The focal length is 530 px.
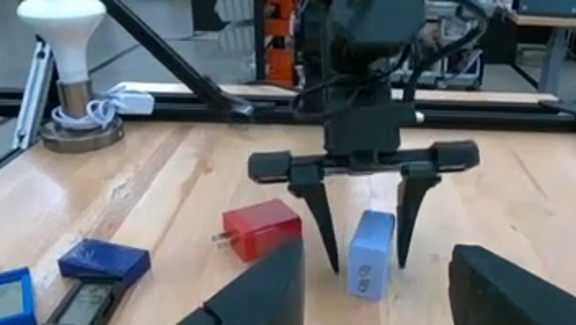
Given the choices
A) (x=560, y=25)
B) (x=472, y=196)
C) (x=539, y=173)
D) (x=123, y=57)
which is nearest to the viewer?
(x=472, y=196)

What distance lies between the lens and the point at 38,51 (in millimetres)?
705

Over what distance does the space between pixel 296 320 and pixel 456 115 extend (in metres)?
0.683

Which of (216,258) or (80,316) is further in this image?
(216,258)

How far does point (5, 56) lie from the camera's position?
3.905 meters

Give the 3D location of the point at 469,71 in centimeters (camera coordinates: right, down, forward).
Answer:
(79.5, -39.9, 226.6)

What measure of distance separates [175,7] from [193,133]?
498.4cm

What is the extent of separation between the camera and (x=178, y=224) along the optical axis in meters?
0.498

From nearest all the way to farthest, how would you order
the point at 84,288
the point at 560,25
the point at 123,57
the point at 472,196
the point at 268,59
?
1. the point at 84,288
2. the point at 472,196
3. the point at 560,25
4. the point at 268,59
5. the point at 123,57

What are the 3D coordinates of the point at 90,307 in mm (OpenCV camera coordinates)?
(-137, 101, 375)

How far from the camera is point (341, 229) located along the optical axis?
1.599ft

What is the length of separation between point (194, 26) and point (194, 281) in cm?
444.6

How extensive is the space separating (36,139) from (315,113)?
13.99 inches

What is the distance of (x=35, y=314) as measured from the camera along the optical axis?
1.220ft

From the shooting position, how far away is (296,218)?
454mm

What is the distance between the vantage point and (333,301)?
394mm

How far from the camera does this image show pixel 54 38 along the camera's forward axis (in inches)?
24.35

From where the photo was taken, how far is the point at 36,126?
2.244 ft

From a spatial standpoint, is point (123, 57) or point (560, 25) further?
point (123, 57)

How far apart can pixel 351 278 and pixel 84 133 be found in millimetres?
416

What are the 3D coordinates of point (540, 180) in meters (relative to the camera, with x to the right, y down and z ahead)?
(0.284, 0.020, 0.572)

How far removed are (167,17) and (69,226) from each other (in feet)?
16.054
